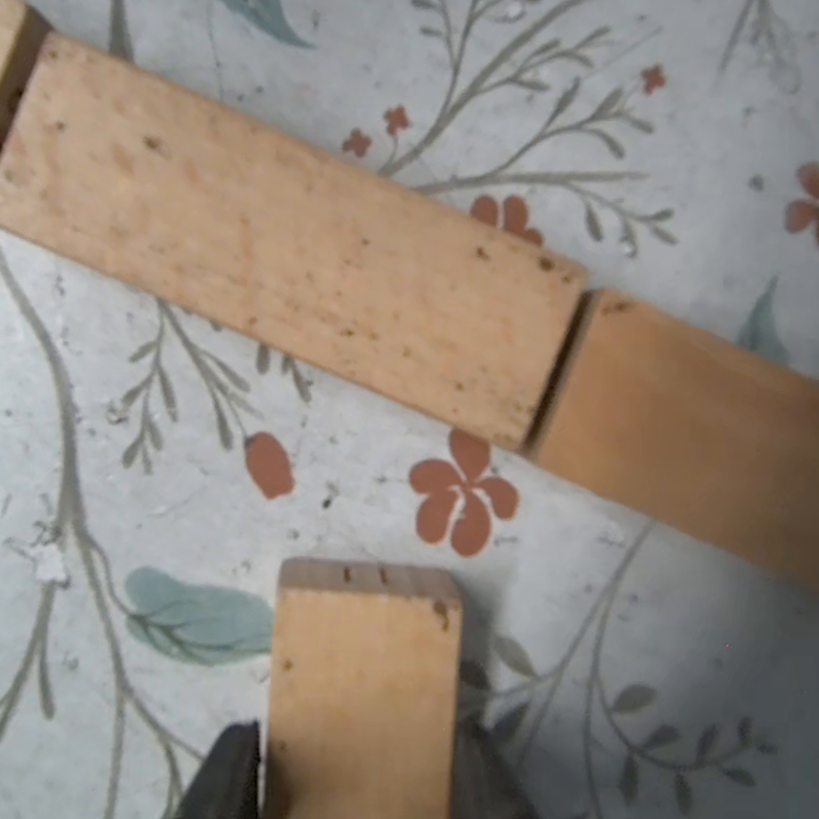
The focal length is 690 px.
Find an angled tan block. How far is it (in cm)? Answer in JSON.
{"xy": [685, 429], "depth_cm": 9.2}
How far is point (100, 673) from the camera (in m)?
0.10
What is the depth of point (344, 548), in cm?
10.4
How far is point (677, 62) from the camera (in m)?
0.10
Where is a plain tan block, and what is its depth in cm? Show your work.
Pixel: (142, 180)
Edges: (14, 123), (556, 362)
Size in the image = sqrt((556 - 14)^2 + (362 - 123)^2) = 592 px
Real size ≈ 7.5 cm
Depth = focal length * real size / size in the image = 690 * 7.5 / 592 = 8.7 cm
